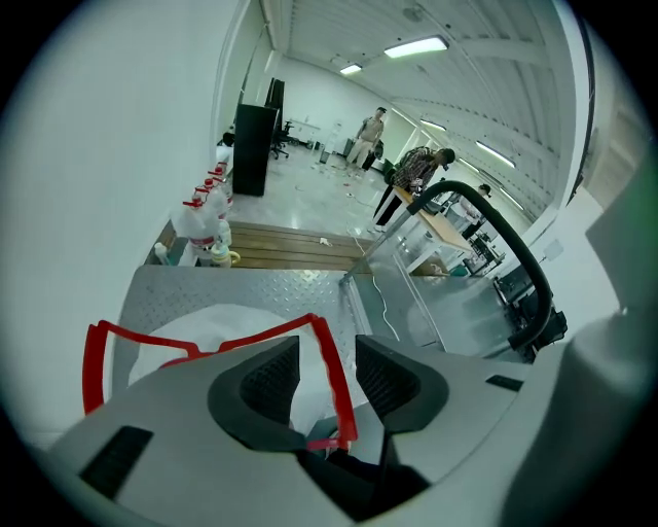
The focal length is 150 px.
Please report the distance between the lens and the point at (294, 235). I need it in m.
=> 1.430 m
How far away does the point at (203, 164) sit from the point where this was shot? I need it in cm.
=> 96.3 cm
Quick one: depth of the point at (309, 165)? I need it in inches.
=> 128.4 in
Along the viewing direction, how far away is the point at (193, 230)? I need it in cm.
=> 80.4 cm
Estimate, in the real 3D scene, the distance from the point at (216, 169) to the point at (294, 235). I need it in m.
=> 0.927 m
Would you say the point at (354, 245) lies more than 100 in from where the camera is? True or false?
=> False
